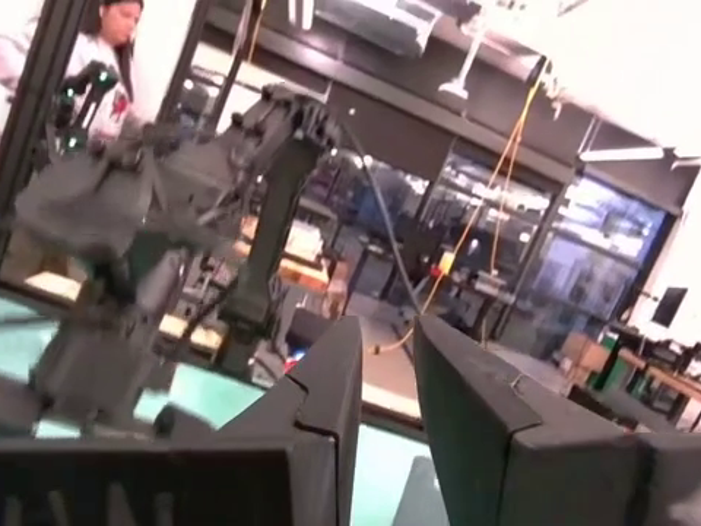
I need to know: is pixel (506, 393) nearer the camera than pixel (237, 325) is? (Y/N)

Y

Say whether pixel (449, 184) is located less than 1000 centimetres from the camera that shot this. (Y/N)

Y

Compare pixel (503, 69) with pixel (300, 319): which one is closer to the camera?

pixel (300, 319)

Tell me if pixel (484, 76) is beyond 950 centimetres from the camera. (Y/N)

N

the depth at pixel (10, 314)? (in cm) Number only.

62

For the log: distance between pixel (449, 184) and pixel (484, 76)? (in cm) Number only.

114

